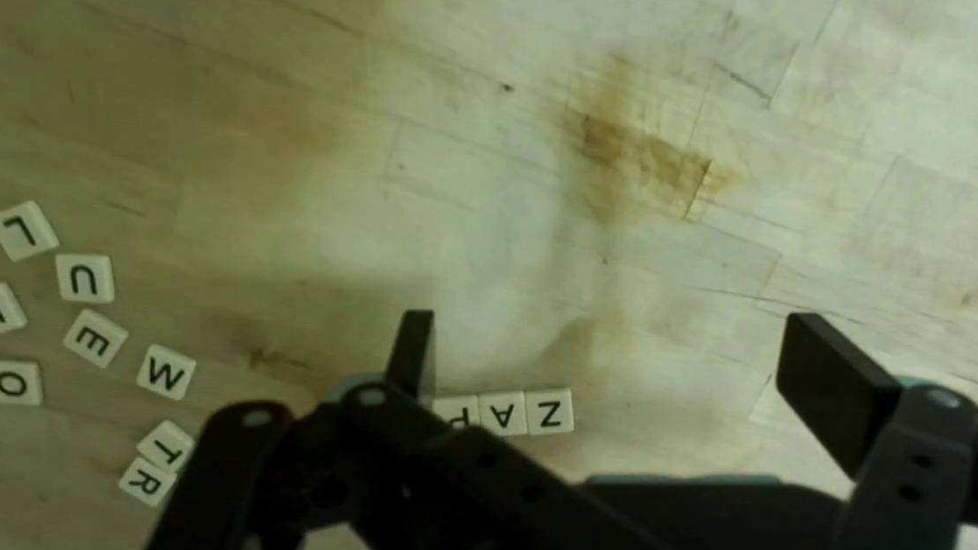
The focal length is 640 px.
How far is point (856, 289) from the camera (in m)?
0.247
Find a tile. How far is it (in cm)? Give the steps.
Position in the image: (87, 286)
Endpoints: (58, 278), (113, 278)
Size in pixels = 113 - 58 = 55 px
True size ≈ 2.0 cm
Depth = focal length * true size / size in pixels = 640 * 2.0 / 55 = 23.3 cm
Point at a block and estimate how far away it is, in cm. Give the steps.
Position in the image: (20, 227)
Endpoints: (14, 207), (32, 255)
Size in pixels = sqrt((32 - 14)^2 + (255 - 207)^2) = 51 px
True size ≈ 1.9 cm
Depth = focal length * true size / size in pixels = 640 * 1.9 / 51 = 23.8 cm
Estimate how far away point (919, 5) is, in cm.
21.3
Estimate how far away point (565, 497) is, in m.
0.083
